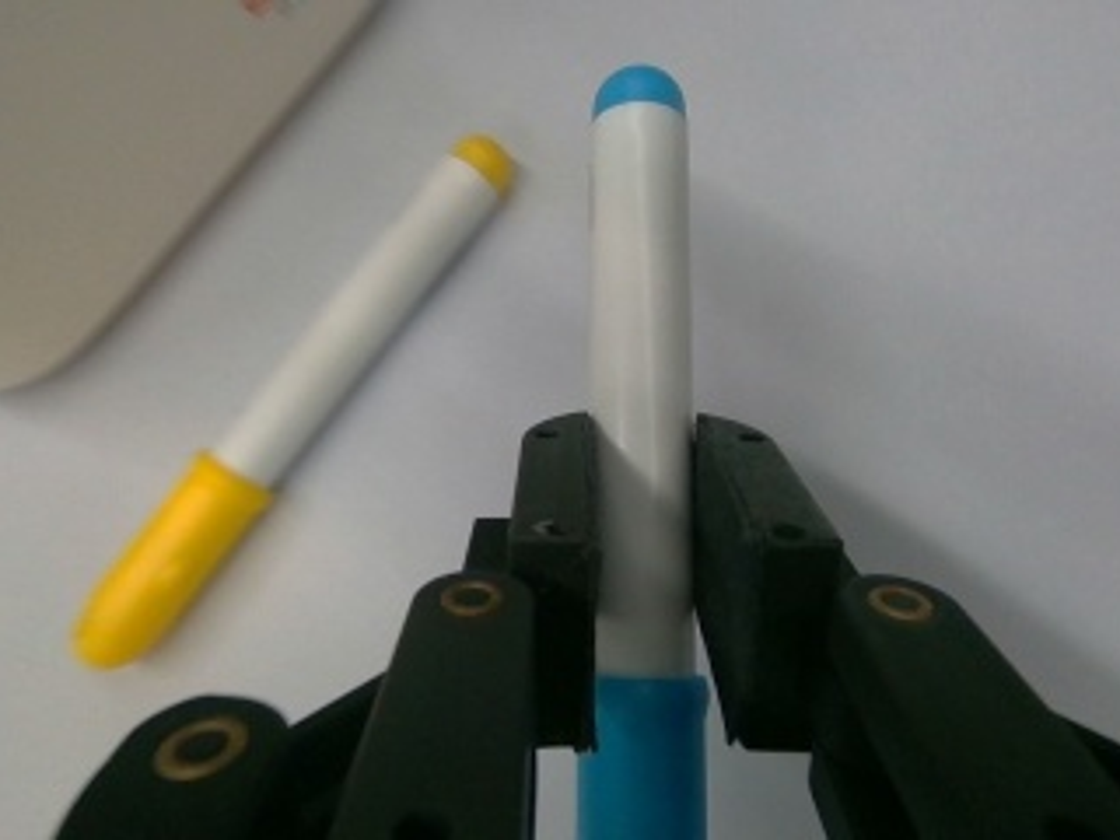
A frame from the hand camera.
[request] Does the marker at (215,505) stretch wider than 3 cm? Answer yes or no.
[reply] no
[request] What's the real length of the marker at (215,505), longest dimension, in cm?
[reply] 13.6 cm, roughly.
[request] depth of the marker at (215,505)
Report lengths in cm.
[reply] The camera is 15.3 cm from the marker at (215,505).
